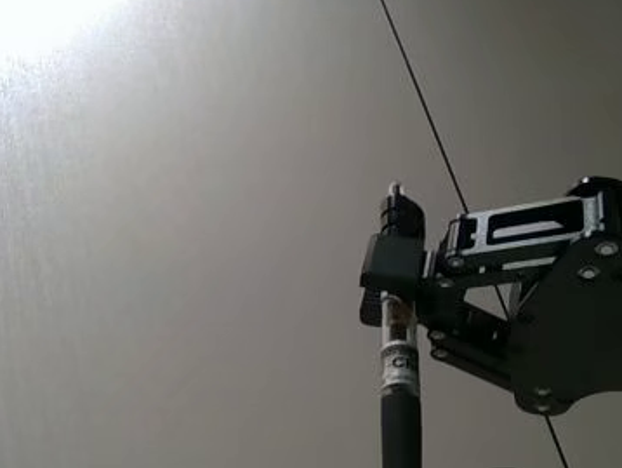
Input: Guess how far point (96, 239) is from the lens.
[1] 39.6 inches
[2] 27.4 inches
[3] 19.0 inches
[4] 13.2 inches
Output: [3]
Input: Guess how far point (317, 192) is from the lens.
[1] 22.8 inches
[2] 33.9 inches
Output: [1]
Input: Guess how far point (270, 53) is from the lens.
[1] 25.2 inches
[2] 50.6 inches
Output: [1]
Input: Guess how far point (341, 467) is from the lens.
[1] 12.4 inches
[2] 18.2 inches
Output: [2]
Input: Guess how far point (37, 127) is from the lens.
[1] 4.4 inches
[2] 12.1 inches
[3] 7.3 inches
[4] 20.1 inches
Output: [4]
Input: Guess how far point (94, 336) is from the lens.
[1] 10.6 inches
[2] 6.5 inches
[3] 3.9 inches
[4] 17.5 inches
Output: [4]
